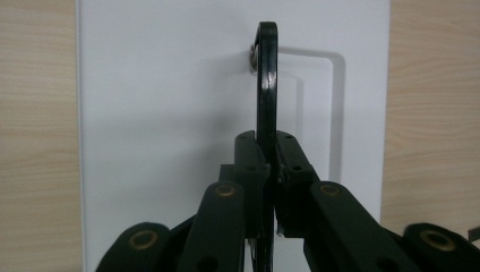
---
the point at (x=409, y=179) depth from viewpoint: 15 inches.
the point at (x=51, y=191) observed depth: 10 inches.
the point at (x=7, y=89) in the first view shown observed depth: 9 inches.
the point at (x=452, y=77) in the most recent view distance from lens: 15 inches.
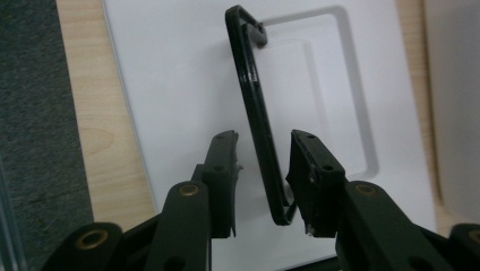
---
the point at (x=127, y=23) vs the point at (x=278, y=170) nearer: The point at (x=278, y=170).
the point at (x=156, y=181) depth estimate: 7 inches.
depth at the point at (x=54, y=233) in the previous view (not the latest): 10 inches.
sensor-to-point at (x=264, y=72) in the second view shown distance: 7 inches.
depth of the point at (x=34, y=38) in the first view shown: 9 inches.
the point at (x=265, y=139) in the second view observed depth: 4 inches.
